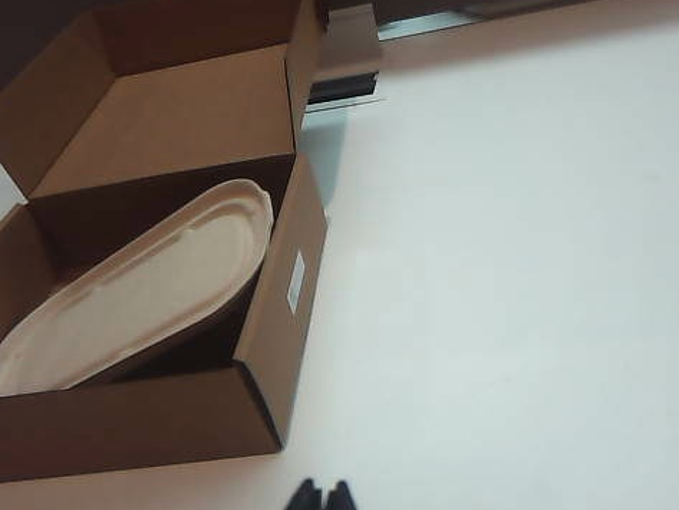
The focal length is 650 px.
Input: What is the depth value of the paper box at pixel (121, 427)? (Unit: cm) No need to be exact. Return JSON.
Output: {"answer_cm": 31}
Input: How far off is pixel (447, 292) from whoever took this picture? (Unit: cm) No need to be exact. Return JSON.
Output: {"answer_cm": 37}
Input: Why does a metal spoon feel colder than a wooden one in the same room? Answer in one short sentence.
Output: Metal conducts heat away from your hand faster than wood does.
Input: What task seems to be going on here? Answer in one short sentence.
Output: A gripper seems to be putting a pale tray-like object into an open box or taking it out.
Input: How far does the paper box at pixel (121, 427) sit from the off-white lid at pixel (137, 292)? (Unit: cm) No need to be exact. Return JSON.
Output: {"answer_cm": 11}
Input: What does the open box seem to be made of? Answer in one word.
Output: Cardboard
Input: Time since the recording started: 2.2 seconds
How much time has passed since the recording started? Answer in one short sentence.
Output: 2.2 seconds have passed since the recording started.
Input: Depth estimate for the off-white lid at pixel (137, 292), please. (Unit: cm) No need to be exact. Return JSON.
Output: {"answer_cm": 39}
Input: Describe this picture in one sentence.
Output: An open brown box with a long, pale, rounded tray-like object tilted inside it sits on a white surface, with dark gripper tips just visible at the bottom edge.
